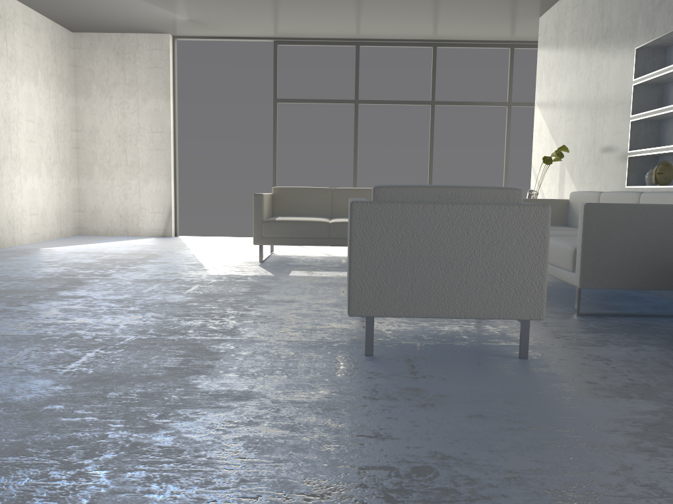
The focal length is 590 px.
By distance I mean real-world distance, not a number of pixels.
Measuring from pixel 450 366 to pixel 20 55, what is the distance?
5.90 meters

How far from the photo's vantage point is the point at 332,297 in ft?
11.4

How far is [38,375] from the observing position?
195 centimetres

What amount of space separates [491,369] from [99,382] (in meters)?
1.34

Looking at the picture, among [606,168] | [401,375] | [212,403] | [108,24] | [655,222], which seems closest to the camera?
[212,403]

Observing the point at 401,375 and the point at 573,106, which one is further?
the point at 573,106

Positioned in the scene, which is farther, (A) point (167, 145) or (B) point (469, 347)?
(A) point (167, 145)

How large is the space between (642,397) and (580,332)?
87cm

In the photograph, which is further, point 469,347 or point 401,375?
point 469,347

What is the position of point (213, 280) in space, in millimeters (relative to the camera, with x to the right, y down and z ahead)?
(-846, 195, 4024)

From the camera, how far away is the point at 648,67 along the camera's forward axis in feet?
13.6

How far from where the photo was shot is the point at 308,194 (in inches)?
219

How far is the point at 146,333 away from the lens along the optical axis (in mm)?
2543

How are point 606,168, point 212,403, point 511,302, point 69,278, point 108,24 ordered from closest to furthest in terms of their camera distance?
point 212,403, point 511,302, point 69,278, point 606,168, point 108,24

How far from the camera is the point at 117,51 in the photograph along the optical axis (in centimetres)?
719

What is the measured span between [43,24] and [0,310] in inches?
189

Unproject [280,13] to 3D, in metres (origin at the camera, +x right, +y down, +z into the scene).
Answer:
(-0.60, -2.55, 6.25)

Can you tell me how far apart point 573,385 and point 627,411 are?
0.24 m

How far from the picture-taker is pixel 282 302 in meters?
3.29

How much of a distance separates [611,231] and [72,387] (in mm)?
2540

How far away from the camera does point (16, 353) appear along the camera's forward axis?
220 centimetres

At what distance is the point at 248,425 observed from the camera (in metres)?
1.57

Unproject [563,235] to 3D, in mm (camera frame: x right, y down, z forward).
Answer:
(1422, -103, 3672)
